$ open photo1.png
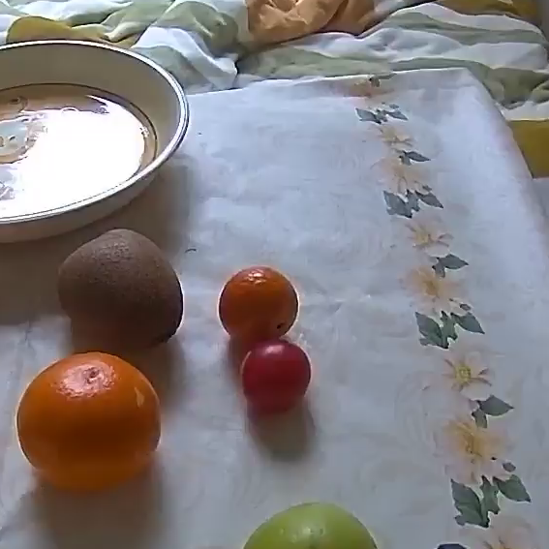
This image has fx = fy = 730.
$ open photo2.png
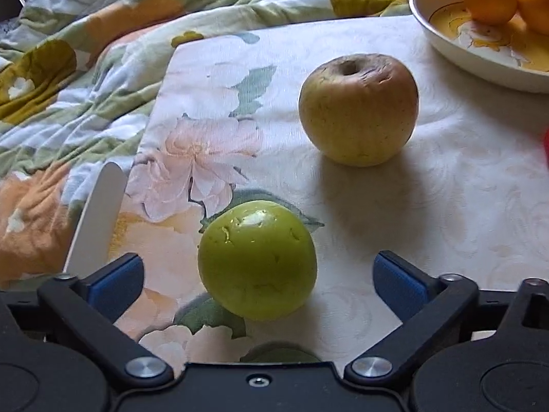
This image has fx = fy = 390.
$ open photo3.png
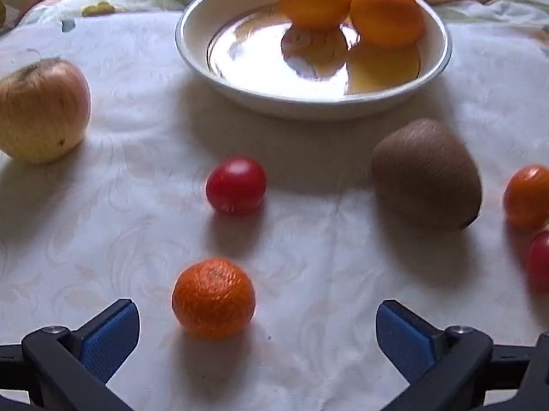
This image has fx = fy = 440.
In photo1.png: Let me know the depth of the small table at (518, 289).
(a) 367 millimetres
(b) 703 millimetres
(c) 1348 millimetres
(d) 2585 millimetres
(a) 367 millimetres
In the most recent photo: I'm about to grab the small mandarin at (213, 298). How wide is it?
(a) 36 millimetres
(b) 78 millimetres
(a) 36 millimetres
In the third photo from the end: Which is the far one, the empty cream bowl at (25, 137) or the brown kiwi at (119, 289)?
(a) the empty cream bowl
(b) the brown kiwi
(a) the empty cream bowl
